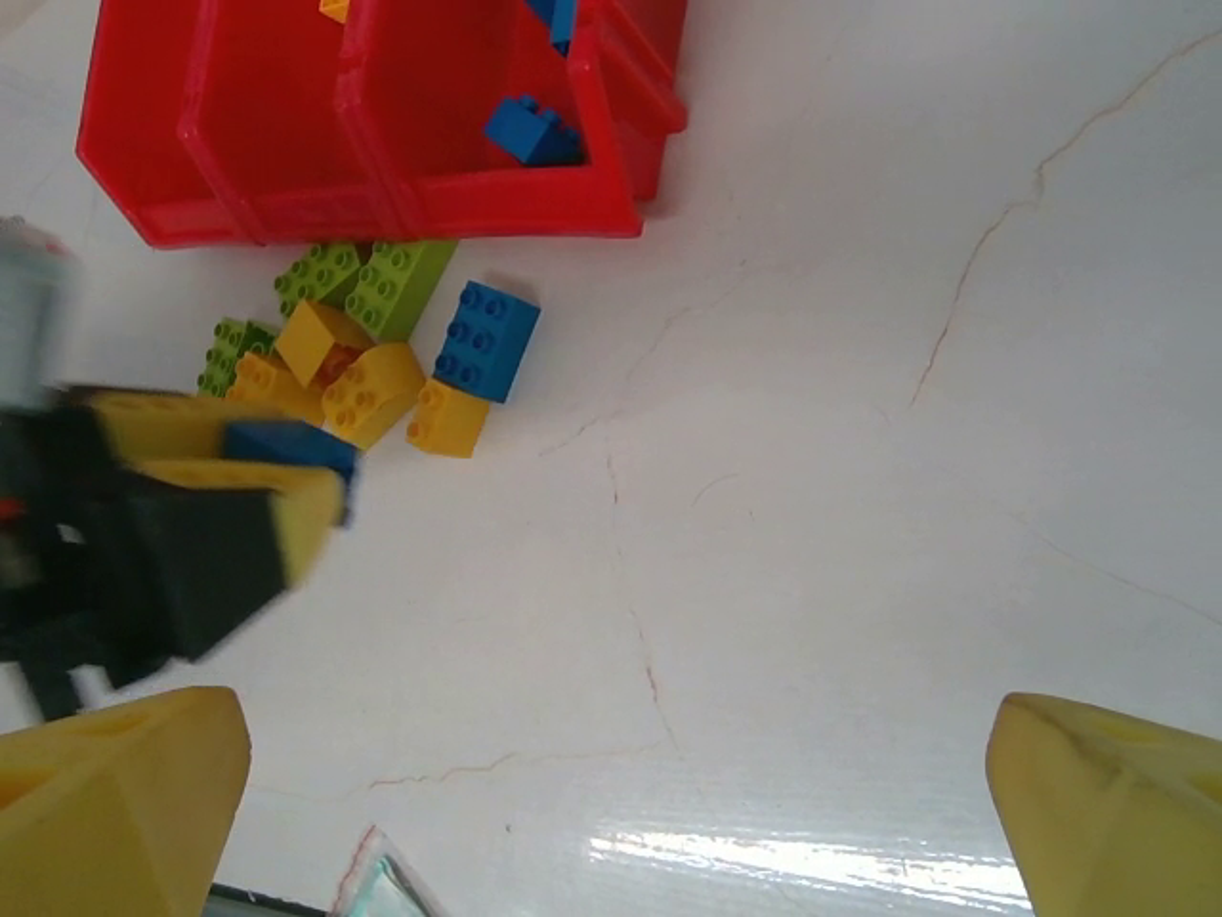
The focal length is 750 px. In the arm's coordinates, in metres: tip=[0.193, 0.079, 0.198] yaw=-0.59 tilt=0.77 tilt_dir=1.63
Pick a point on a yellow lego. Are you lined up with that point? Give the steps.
Yellow lego: pixel (447, 421)
Spot straight below the gripper: (893, 616)
Gap right in the image ≈ -0.187 m
Gap up in the image ≈ 0.080 m
Image right, in the arm's axes = (cos(yaw), sin(yaw)) = (cos(-0.59), sin(-0.59)) = (0.831, -0.556)
Image up, in the arm's axes = (-sin(yaw), cos(yaw)) = (0.556, 0.831)
Move = gap right × image right + gap up × image up = -0.187 × (0.831, -0.556) + 0.080 × (0.556, 0.831) = (-0.111, 0.170) m
Goal = tip + move = (0.193, 0.079) + (-0.111, 0.170) = (0.082, 0.249) m
Distance to move = √((-0.111)² + 0.170²) = 0.203 m
Lined up (within 0.02 m)? 0.203 ≥ 0.02, so no
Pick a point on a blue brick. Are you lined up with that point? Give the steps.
Blue brick: pixel (298, 444)
Spot straight below the gripper: (893, 616)
Gap right in the image ≈ -0.178 m
Gap up in the image ≈ 0.058 m
Image right, in the arm's axes = (cos(yaw), sin(yaw)) = (cos(-0.59), sin(-0.59)) = (0.831, -0.556)
Image up, in the arm's axes = (-sin(yaw), cos(yaw)) = (0.556, 0.831)
Move = gap right × image right + gap up × image up = -0.178 × (0.831, -0.556) + 0.058 × (0.556, 0.831) = (-0.116, 0.147) m
Goal = tip + move = (0.193, 0.079) + (-0.116, 0.147) = (0.077, 0.226) m
Distance to move = √((-0.116)² + 0.147²) = 0.187 m
Lined up (within 0.02 m)? 0.187 ≥ 0.02, so no
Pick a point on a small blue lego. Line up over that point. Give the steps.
Small blue lego: pixel (489, 333)
Spot straight below the gripper: (893, 616)
Gap right in the image ≈ -0.164 m
Gap up in the image ≈ 0.118 m
Image right, in the arm's axes = (cos(yaw), sin(yaw)) = (cos(-0.59), sin(-0.59)) = (0.831, -0.556)
Image up, in the arm's axes = (-sin(yaw), cos(yaw)) = (0.556, 0.831)
Move = gap right × image right + gap up × image up = -0.164 × (0.831, -0.556) + 0.118 × (0.556, 0.831) = (-0.071, 0.189) m
Goal = tip + move = (0.193, 0.079) + (-0.071, 0.189) = (0.122, 0.268) m
Distance to move = √((-0.071)² + 0.189²) = 0.202 m
Lined up before the move (within 0.02 m)? 0.202 ≥ 0.02, so no
